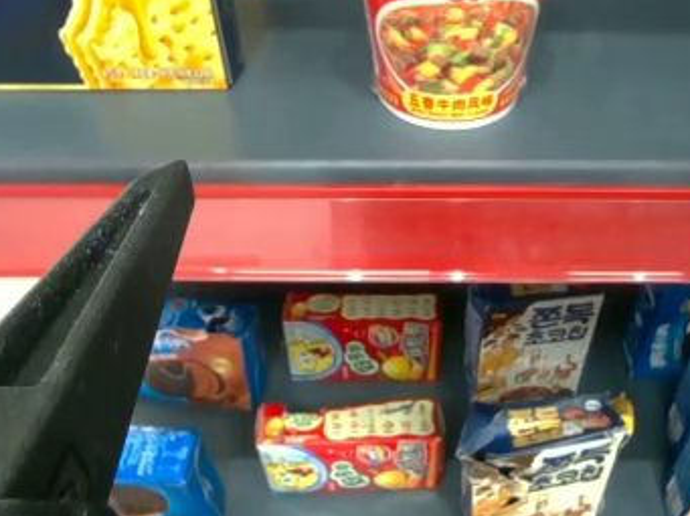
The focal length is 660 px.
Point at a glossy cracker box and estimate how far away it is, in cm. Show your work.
Position in the image: (363, 336)
Edge pixels: (285, 335), (439, 338)
Span in pixels = sqrt((439 - 285)^2 + (338 - 335)^2) = 154 px
Real span ≈ 14.7 cm
Distance from the camera = focal length * real span / span in pixels = 660 * 14.7 / 154 = 63.0 cm
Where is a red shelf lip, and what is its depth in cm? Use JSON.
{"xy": [484, 233], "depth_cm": 27.0}
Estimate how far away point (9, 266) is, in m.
0.274
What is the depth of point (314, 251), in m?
0.272
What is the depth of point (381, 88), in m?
0.299
